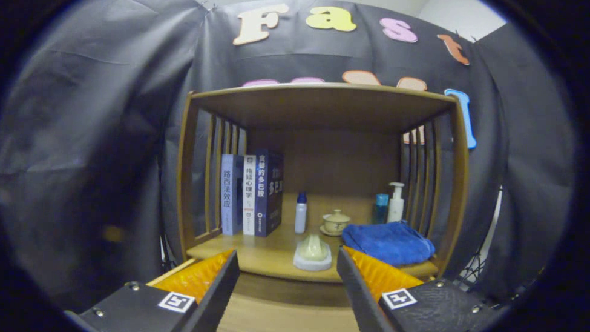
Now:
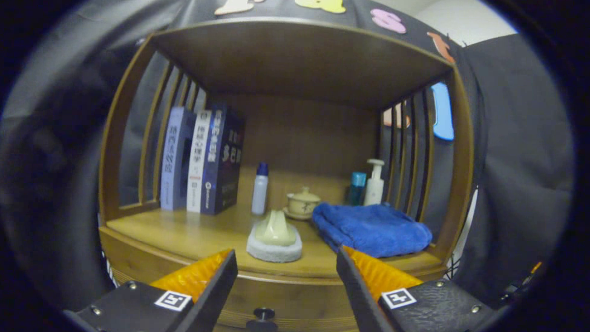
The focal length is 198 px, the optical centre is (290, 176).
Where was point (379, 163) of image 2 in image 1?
[399, 185]
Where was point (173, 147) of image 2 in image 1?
[228, 187]
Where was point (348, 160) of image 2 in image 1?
[375, 180]
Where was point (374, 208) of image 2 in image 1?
[393, 225]
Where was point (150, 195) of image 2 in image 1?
[214, 225]
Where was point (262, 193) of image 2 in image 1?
[303, 217]
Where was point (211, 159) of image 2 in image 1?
[260, 194]
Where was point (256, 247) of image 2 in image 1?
[300, 261]
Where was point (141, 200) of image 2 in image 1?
[208, 230]
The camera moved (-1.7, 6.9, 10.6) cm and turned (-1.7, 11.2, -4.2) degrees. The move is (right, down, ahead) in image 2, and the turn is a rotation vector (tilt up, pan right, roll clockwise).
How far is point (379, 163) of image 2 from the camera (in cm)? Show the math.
Match in image 1: (399, 185)
Lens distortion: too large to triangulate
Estimated depth ≈ 44.6 cm
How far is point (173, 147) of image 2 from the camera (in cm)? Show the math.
Match in image 1: (228, 187)
Lens distortion: too large to triangulate
Estimated depth ≈ 35.0 cm
